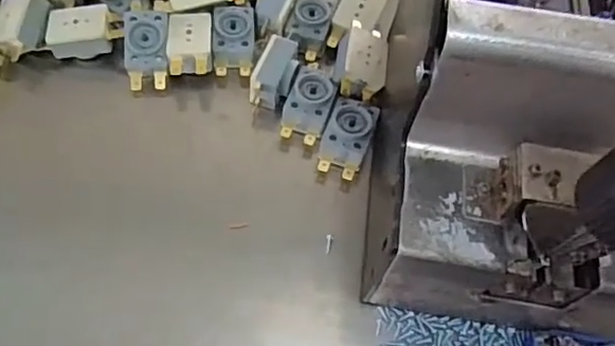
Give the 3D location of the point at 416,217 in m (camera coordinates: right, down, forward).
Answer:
(0.045, 0.018, 0.257)

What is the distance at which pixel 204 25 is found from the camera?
1.228 ft

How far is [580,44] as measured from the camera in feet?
0.730

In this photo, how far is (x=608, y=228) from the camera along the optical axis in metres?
0.202

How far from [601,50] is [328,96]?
0.166 metres

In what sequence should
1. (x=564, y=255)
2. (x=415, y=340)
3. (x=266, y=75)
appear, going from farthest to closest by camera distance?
(x=266, y=75) → (x=415, y=340) → (x=564, y=255)

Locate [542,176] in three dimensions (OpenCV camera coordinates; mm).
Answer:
(92, 1, 243)

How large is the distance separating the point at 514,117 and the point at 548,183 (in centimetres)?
3.5

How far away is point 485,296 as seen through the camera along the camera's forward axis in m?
0.278

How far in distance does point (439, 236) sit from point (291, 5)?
7.86 inches

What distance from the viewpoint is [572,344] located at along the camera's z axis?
30.6 centimetres

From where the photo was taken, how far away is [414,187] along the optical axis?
0.865 feet

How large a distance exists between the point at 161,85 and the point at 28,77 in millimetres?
92

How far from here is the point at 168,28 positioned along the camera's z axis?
1.210 ft

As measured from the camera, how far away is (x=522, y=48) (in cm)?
22.3

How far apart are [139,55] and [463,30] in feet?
0.702

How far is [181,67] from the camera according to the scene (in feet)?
1.190

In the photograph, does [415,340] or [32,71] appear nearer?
[415,340]

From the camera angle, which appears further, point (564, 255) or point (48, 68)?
point (48, 68)

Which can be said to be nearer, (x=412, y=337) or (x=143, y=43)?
(x=412, y=337)

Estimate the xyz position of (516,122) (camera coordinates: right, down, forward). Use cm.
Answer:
(8.9, -2.2, 26.4)

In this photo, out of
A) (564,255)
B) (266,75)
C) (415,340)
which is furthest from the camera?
(266,75)
